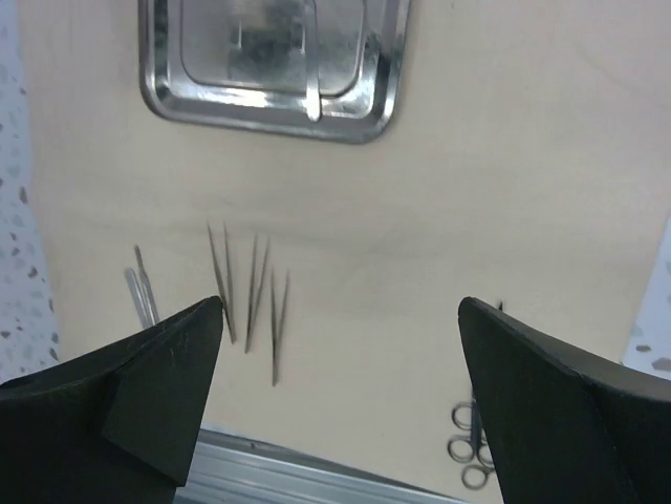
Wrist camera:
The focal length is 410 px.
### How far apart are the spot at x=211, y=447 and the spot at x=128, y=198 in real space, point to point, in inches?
12.1

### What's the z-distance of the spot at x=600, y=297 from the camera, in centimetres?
33.2

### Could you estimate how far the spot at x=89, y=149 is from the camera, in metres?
0.435

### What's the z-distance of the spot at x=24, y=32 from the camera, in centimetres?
42.1

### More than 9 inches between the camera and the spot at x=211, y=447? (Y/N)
Y

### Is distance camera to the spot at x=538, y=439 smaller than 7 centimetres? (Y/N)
N

